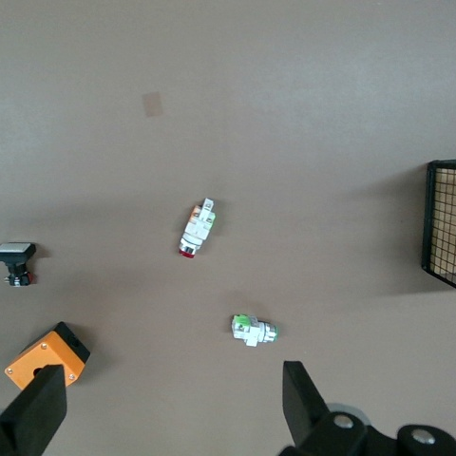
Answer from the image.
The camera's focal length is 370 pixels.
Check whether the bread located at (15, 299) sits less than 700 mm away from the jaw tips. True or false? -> Can't see any bread
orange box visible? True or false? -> True
